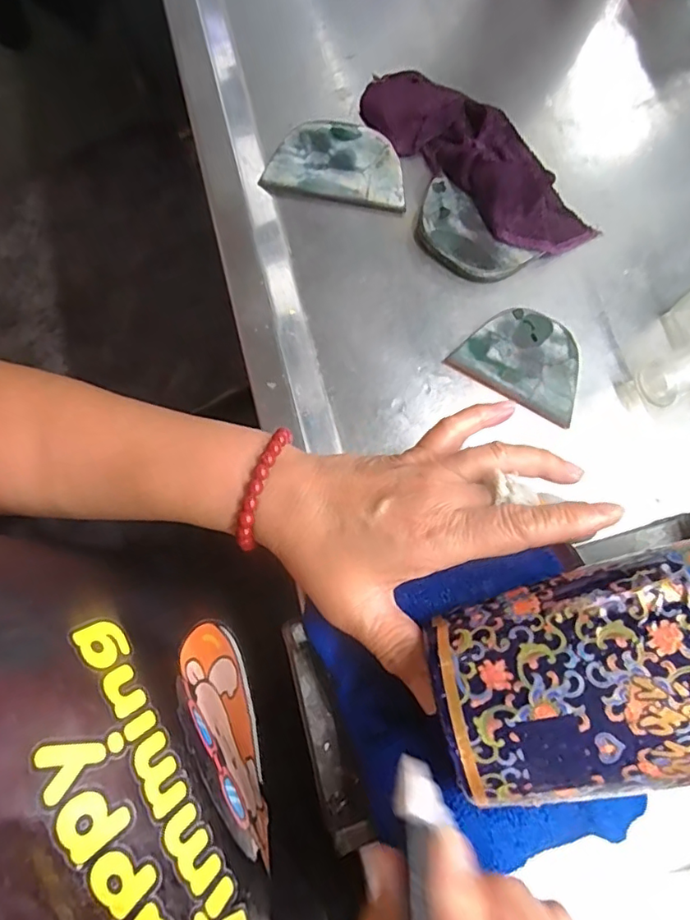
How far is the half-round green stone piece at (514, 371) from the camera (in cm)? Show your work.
Endpoints: (447, 356), (571, 423)
Actual size ≈ 9.0 cm
Apparent size = √((571 - 447)² + (423 - 356)²) = 141 px
Focal length ≈ 540 px
Depth = focal length · actual size / apparent size = 540 · 9.0 / 141 = 34.5 cm
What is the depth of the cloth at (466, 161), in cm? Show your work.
Endpoints: (378, 77), (579, 246)
Actual size ≈ 18.1 cm
Apparent size = √((579 - 378)² + (246 - 77)²) = 263 px
Depth = focal length · actual size / apparent size = 540 · 18.1 / 263 = 37.2 cm
